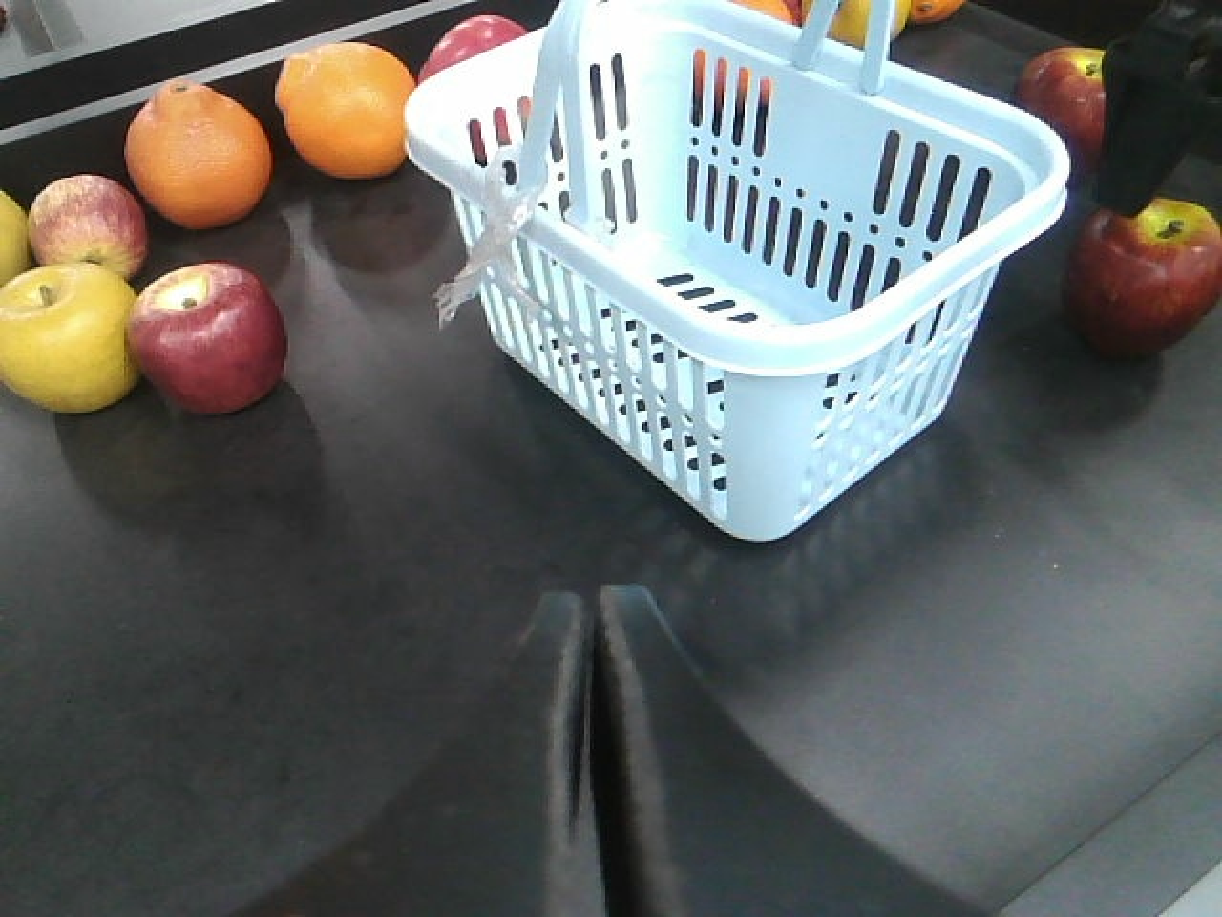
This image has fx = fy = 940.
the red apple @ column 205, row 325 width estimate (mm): 76
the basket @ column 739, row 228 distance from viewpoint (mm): 561
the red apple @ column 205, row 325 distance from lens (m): 0.498
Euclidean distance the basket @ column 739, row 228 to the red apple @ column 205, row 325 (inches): 12.0
